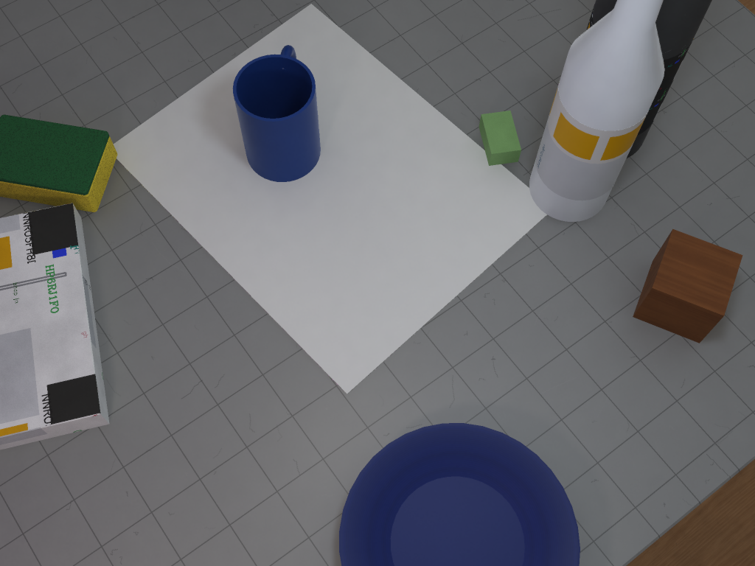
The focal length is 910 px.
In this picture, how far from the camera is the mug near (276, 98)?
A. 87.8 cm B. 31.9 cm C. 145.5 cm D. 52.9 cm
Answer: A
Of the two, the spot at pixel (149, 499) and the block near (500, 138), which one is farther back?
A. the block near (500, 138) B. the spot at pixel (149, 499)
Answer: A
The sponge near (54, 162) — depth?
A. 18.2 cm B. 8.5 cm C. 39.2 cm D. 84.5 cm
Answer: D
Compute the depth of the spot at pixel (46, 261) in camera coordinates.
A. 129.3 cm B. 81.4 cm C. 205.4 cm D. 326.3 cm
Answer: B
